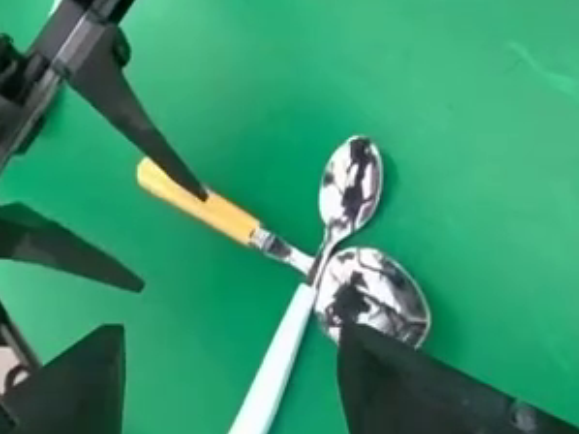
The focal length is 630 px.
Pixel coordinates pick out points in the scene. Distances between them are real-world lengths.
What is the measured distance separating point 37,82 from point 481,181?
17.9cm

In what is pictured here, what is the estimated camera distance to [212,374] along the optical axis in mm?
308

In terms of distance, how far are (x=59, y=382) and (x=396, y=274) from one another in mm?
195

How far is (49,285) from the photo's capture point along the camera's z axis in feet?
1.258

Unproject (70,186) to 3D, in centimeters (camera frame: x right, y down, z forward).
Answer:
(-14.2, -2.0, 39.4)

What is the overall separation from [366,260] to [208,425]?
0.116 meters

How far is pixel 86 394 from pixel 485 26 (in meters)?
0.249

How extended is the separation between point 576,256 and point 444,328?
52 mm

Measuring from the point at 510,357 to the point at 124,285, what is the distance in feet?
0.504

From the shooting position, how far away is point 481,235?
0.260 metres

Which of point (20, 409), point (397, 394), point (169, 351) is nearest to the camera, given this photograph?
point (20, 409)

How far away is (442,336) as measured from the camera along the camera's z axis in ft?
0.848

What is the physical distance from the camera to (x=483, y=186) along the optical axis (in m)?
0.264

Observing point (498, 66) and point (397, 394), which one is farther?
point (498, 66)

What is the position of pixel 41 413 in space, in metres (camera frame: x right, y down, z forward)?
(-0.028, 0.022, 0.066)

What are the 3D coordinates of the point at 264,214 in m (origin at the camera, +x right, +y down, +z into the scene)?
(-0.013, -0.001, 0.312)

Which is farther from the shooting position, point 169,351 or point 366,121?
point 169,351

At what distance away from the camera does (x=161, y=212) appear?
0.347m

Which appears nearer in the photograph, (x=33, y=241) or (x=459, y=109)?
(x=33, y=241)

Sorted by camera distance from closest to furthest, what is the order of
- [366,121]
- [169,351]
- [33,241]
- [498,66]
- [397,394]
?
[397,394]
[33,241]
[498,66]
[366,121]
[169,351]

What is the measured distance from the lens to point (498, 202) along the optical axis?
260 mm

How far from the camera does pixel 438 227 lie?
269 mm

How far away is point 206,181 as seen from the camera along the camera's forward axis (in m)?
0.336
